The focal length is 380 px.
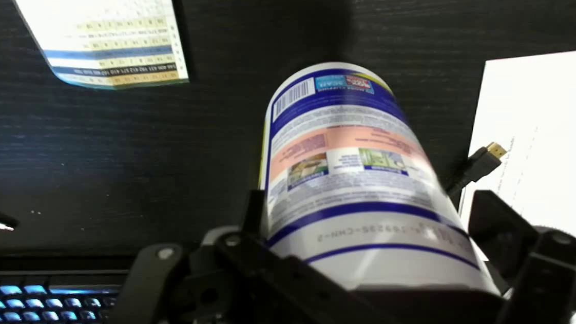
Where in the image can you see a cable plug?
[480, 163]

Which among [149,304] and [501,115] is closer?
[149,304]

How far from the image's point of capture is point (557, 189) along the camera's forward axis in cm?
34.2

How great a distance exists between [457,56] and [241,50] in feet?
0.519

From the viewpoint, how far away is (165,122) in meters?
0.304

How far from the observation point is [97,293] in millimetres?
372

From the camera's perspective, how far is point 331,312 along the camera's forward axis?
78 millimetres

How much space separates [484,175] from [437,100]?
0.081m

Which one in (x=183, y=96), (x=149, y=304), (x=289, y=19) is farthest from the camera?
(x=183, y=96)

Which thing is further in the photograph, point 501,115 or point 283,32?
point 501,115

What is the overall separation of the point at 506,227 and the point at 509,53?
0.196 metres

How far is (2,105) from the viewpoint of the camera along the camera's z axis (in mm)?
295

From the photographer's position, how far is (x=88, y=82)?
0.925ft

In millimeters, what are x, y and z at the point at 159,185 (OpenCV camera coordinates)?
(-113, 21, 338)

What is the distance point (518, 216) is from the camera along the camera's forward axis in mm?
130

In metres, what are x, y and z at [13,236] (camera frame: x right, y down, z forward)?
(-0.264, 0.072, 0.371)

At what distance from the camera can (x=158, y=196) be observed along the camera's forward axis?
0.345 m

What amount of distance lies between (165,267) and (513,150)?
0.316 metres
